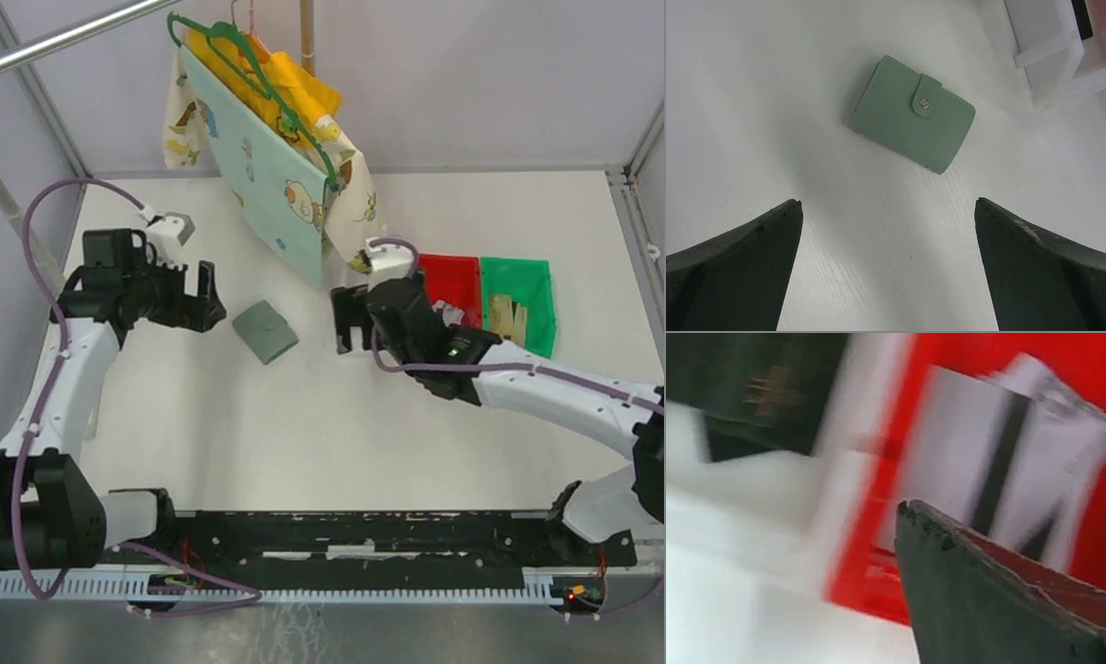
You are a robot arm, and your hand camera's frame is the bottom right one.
Operator: What's the depth to the pale grey-white credit card at (1016, 446), in millimeters?
Robot: approx. 303mm
Operator: Tell which is farther away: the point at (972, 560) or the point at (825, 575).
Robot: the point at (825, 575)
Operator: How far into the scene is the point at (1050, 347), counting from the camera, in millimeters?
Robot: approx. 316mm
Operator: how far is it the pale grey-white credit card at (1016, 446) to the point at (988, 384)
Report lengths in millimeters.
Robot: approx. 30mm
Operator: Where along the depth axis is the point at (946, 416), counting from the camera, in millimeters?
Robot: approx. 300mm
Operator: Is it the case that the point at (988, 384) is closer to the camera than the point at (935, 569)?
Robot: no
Operator: I'd like the distance from the camera to the point at (742, 569). Report lengths in millimeters.
Robot: approx. 285mm
